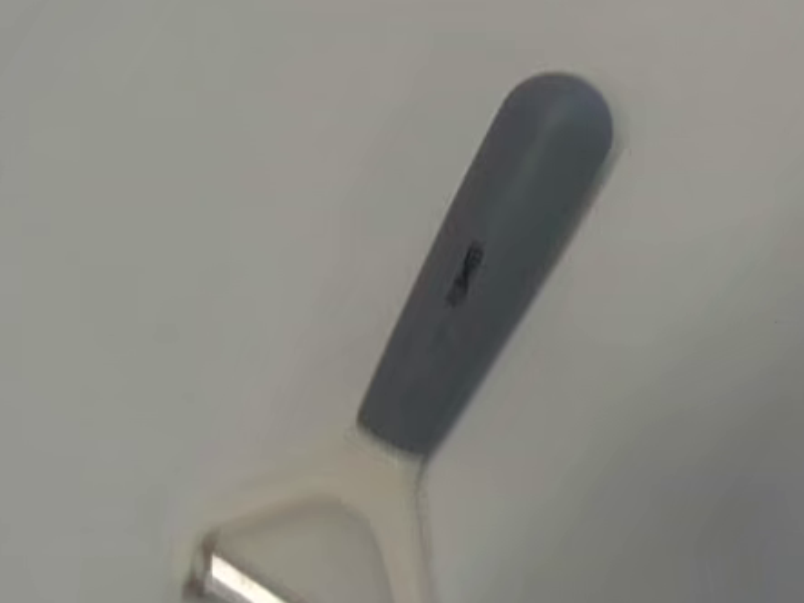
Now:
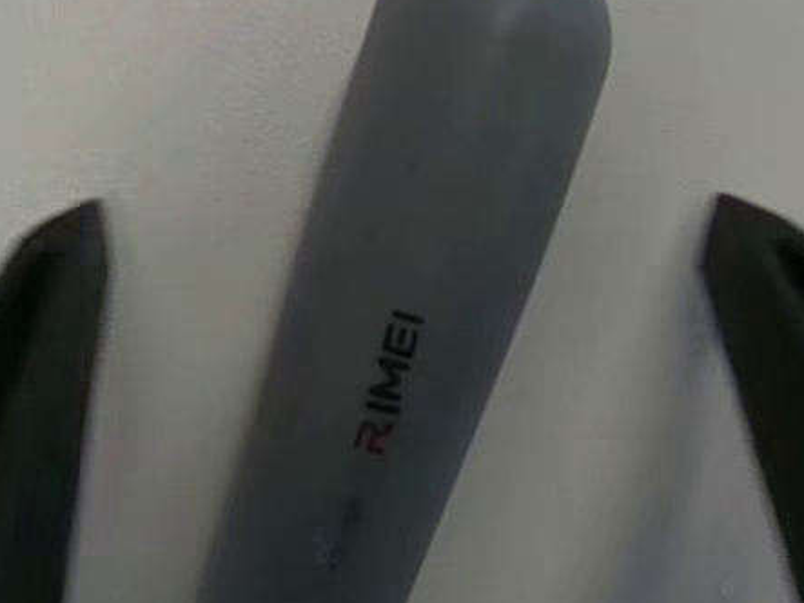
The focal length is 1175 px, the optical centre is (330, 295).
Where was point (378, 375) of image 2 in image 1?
[466, 269]
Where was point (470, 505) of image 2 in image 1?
[524, 362]
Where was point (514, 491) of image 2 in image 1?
[548, 360]
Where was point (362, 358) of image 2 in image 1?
[460, 261]
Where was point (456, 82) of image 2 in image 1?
[523, 145]
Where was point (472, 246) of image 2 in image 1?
[519, 220]
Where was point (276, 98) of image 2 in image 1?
[469, 141]
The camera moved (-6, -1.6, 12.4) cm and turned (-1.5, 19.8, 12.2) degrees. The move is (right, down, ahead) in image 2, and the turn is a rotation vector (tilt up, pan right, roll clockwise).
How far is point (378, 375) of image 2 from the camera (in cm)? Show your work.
Match in image 1: (466, 269)
Lens distortion: small
With the camera's turn undone = (466, 269) rotated by (1.5, -19.8, -12.2) degrees = (45, 253)
Parallax in x = 45 - 378 = -333 px
Pixels from centre = 45 - 330 = -285 px
Depth = (focal length × move right - pixels from centre × move ahead) / parallax = (1175 × (-6) - (-285) × 12.4) / (-333) = (-7050 - (-3534)) / (-333) = -3516 / (-333) = 10.6 cm
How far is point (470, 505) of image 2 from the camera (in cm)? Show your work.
Match in image 1: (524, 362)
Lens distortion: small
With the camera's turn undone = (524, 362) rotated by (1.5, -19.8, -12.2) degrees = (124, 332)
Parallax in x = 124 - 470 = -346 px
Pixels from centre = 124 - 330 = -206 px
Depth = (focal length × move right - pixels from centre × move ahead) / parallax = (1175 × (-6) - (-206) × 12.4) / (-346) = (-7050 - (-2554.4)) / (-346) = -4495.6 / (-346) = 13.0 cm
